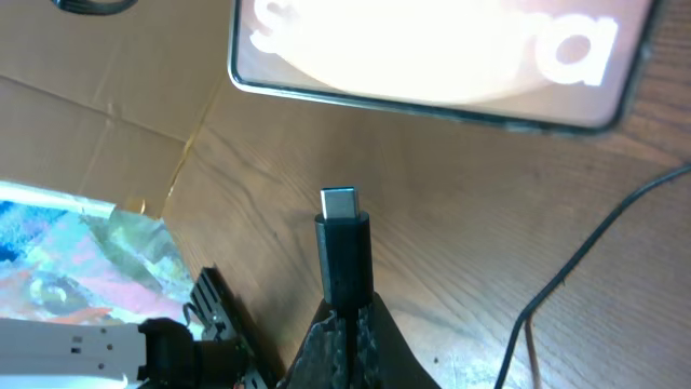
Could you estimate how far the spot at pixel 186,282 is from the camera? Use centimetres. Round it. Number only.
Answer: 103
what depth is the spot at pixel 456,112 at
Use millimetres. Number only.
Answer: 66
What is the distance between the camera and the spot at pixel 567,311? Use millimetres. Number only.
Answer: 256
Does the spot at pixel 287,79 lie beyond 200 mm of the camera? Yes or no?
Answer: No
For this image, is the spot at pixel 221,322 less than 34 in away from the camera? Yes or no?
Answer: Yes
